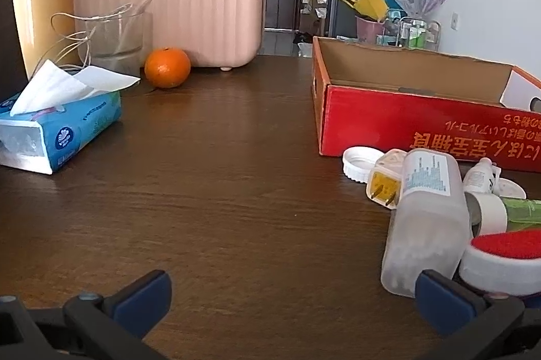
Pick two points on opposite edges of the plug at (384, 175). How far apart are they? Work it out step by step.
Actual span: about 4.7 cm
Edge pixels: (379, 204), (390, 149)
Span in pixels = sqrt((390 - 379)^2 + (204 - 149)^2) = 56 px
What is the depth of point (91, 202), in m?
0.280
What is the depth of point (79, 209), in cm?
27.1
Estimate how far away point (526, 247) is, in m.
0.193
